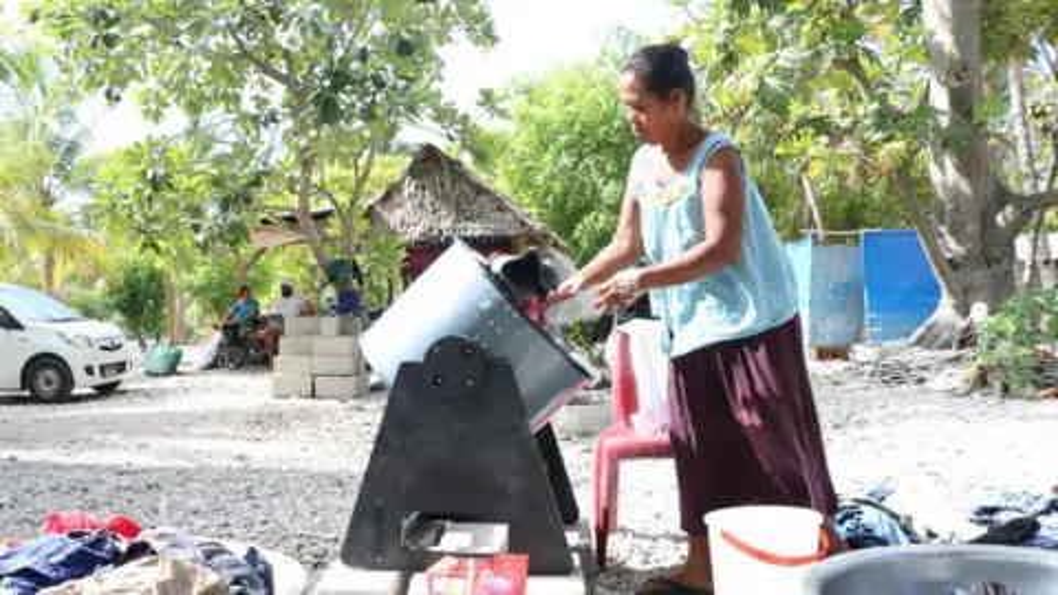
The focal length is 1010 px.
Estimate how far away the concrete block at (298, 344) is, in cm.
1058.6
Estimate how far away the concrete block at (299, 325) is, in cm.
1062.5
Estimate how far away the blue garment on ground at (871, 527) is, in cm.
319.0
